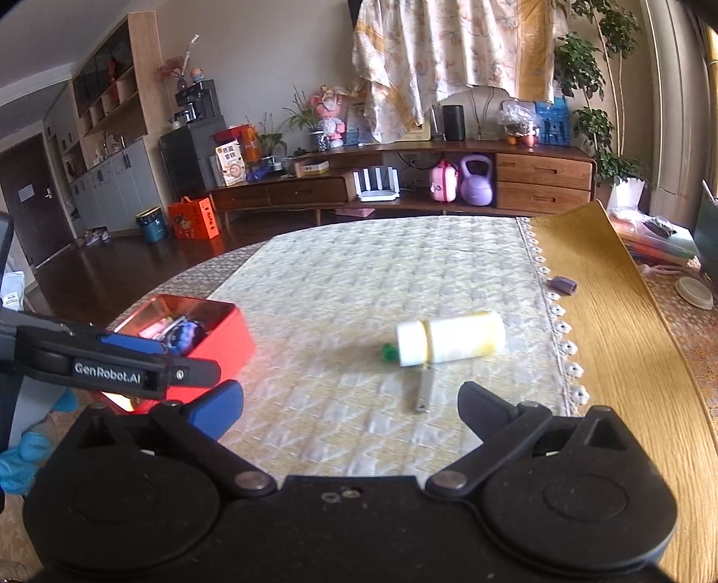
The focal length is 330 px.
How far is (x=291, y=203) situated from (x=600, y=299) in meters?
1.93

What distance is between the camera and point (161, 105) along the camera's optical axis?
87.72 inches

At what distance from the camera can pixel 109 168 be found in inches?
105.28

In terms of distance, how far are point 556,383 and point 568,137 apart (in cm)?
177.4

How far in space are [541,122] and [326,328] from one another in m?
1.72

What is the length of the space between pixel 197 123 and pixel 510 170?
7.024ft

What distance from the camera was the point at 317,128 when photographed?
1.84 meters

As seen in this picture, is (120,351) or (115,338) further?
(115,338)

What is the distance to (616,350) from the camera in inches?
11.26

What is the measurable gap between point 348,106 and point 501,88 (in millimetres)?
932

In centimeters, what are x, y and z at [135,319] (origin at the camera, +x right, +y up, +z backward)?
(-30.8, -2.0, -40.3)

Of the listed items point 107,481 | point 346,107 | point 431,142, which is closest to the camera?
point 107,481

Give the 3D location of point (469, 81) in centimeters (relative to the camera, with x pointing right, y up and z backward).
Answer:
(59.7, 114.9, -135.3)

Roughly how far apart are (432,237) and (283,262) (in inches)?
10.76

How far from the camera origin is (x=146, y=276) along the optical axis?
2.01 meters

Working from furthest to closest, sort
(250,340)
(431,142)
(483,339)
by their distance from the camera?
(431,142) > (250,340) > (483,339)

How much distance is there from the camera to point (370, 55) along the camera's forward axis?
1.44 meters

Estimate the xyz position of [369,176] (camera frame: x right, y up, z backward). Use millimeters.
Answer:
(100, 772, -1885)

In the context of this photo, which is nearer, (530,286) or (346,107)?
(530,286)

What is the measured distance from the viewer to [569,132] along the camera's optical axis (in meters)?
1.35

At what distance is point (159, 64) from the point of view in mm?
2030

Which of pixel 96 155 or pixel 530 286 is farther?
pixel 96 155

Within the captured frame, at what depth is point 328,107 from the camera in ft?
5.94
